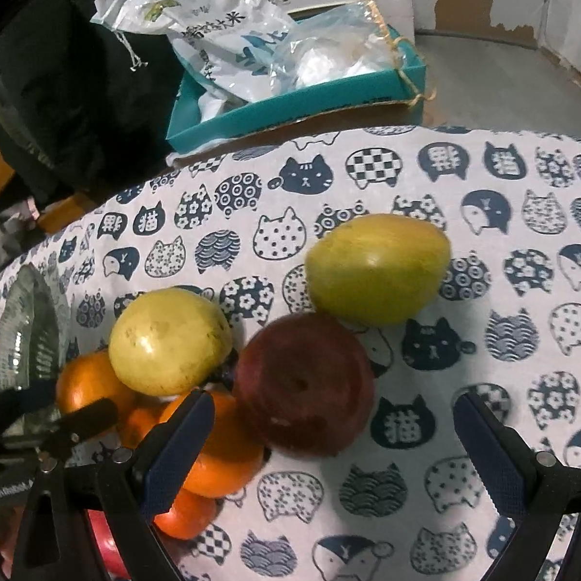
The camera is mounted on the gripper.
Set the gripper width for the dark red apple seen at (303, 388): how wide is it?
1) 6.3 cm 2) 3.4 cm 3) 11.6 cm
1)
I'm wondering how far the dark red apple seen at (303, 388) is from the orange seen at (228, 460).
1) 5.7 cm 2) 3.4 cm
1)
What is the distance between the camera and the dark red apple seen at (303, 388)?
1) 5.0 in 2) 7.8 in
1)
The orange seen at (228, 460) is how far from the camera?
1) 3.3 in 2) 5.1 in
2)
